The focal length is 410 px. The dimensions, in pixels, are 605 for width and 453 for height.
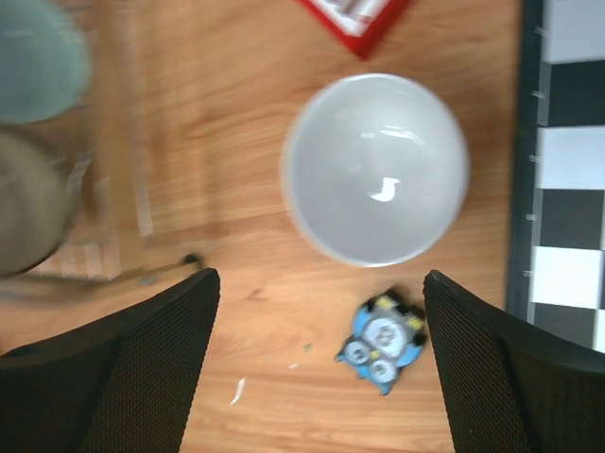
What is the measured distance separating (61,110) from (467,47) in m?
0.34

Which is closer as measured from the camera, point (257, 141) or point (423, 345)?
point (423, 345)

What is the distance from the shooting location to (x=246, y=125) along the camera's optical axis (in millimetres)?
355

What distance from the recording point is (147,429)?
3.83 inches

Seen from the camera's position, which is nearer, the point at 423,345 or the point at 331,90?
the point at 331,90

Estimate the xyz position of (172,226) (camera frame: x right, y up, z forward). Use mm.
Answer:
(-126, 0, 409)

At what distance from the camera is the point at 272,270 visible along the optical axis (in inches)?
14.09

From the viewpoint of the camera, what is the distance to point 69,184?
415mm

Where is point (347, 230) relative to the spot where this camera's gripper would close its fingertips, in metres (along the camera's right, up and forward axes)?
(0.024, 0.016, 0.126)

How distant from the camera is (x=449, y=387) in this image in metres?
0.11

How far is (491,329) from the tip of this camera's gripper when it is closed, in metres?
0.07

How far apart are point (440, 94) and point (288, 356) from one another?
0.811 ft

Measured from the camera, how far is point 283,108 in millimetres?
335

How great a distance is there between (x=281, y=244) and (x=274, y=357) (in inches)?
4.06

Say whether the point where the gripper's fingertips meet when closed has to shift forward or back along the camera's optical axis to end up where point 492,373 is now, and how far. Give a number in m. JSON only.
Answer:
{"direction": "back", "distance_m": 0.068}

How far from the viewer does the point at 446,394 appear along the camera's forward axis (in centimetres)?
11.6

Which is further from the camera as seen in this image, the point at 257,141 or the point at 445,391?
the point at 257,141

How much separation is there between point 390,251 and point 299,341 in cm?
14.3

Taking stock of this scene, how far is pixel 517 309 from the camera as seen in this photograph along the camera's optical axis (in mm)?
247

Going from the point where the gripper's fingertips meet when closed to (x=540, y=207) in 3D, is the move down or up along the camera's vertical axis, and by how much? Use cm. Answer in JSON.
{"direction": "up", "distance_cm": 3.0}

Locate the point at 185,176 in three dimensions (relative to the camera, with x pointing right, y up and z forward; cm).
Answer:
(-10.9, 4.7, 39.4)

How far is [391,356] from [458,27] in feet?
0.77

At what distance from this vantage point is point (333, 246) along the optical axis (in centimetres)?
26.3

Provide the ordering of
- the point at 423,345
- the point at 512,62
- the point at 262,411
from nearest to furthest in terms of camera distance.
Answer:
the point at 512,62 → the point at 423,345 → the point at 262,411

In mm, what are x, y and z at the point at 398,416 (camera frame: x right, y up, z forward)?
(76, -151, 316)

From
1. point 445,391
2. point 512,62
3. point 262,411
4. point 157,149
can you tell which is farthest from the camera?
point 157,149

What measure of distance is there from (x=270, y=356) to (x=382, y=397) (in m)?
0.11
